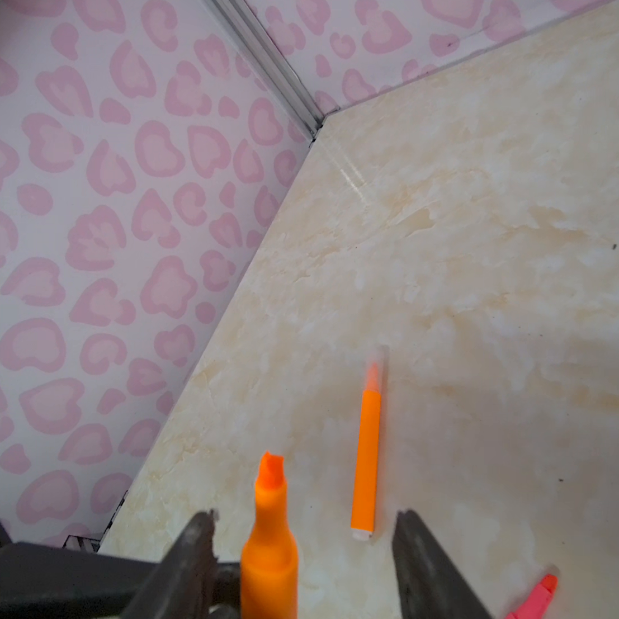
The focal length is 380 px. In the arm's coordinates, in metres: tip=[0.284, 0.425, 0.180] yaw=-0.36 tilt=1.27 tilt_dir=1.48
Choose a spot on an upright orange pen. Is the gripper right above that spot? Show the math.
Upright orange pen: at (269, 557)
Going straight down, the gripper lands at: (298, 533)
Offset right in the picture ≈ -0.005 m
Offset up in the picture ≈ -0.005 m
Picture right, in the arm's axes = (cos(yaw), sin(yaw)) = (cos(-0.36), sin(-0.36)) = (0.936, -0.352)
Picture up, in the arm's axes = (-sin(yaw), cos(yaw)) = (0.352, 0.936)
Move = offset right × picture right + offset up × picture up = -0.005 × (0.936, -0.352) + (-0.005) × (0.352, 0.936) = (-0.006, -0.003) m
New position = tip + move = (0.284, 0.425) + (-0.006, -0.003) = (0.278, 0.422) m
Length of the move = √((-0.006)² + (-0.003)²) = 0.007 m
Lined up (within 0.02 m)? 0.007 < 0.02, so yes
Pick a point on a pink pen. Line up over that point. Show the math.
Pink pen: at (529, 613)
Going straight down, the gripper lands at: (298, 533)
Offset right in the picture ≈ 0.007 m
Offset up in the picture ≈ -0.008 m
Picture right, in the arm's axes = (cos(yaw), sin(yaw)) = (cos(-0.36), sin(-0.36)) = (0.936, -0.352)
Picture up, in the arm's axes = (-sin(yaw), cos(yaw)) = (0.352, 0.936)
Move = offset right × picture right + offset up × picture up = 0.007 × (0.936, -0.352) + (-0.008) × (0.352, 0.936) = (0.004, -0.010) m
New position = tip + move = (0.284, 0.425) + (0.004, -0.010) = (0.288, 0.415) m
Length of the move = √(0.004² + (-0.010)²) = 0.011 m
Lined up before moving (within 0.02 m)? 0.011 < 0.02, so yes
